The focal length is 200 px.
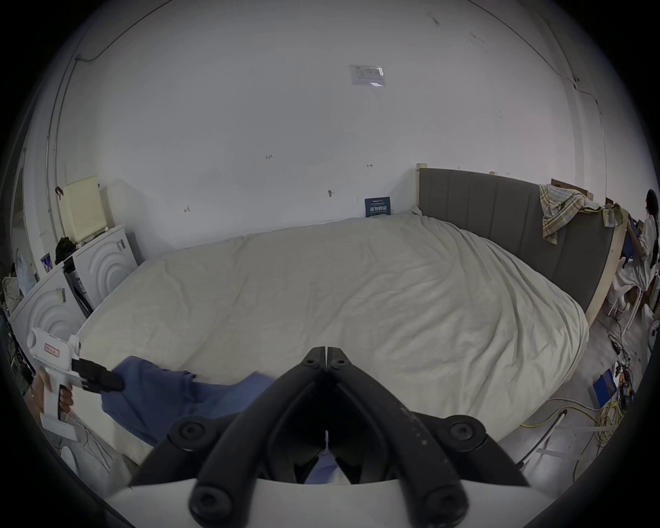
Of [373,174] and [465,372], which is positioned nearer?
[465,372]

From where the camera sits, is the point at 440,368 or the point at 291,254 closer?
the point at 440,368

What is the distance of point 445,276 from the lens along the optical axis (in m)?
0.51

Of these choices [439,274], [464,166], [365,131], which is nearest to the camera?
[439,274]

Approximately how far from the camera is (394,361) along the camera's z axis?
1.052 ft

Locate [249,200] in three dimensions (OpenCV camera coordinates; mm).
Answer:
(-503, -402, 1108)

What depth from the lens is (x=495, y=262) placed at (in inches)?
19.66

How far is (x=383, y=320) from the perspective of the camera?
0.41 meters

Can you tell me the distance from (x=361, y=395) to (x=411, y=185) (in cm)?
139.1

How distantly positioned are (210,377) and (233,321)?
172 millimetres

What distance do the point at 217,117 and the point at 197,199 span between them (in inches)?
21.59

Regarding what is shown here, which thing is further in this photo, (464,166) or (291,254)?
(464,166)

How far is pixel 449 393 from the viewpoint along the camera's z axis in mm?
238

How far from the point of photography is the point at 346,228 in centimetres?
102.0

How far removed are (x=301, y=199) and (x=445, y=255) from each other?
34.61 inches

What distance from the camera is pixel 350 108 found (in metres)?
0.94

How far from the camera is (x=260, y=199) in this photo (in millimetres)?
1117

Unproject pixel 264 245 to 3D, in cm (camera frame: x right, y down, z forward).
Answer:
(-32.6, -9.6, 92.5)

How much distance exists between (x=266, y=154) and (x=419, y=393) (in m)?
1.26

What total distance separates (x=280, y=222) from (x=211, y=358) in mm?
976

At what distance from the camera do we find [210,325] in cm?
44.1

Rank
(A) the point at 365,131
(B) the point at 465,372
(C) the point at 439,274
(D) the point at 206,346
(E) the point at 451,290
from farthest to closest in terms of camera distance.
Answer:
1. (A) the point at 365,131
2. (C) the point at 439,274
3. (E) the point at 451,290
4. (D) the point at 206,346
5. (B) the point at 465,372

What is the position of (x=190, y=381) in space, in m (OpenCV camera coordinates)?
(-0.279, 0.233, 0.277)
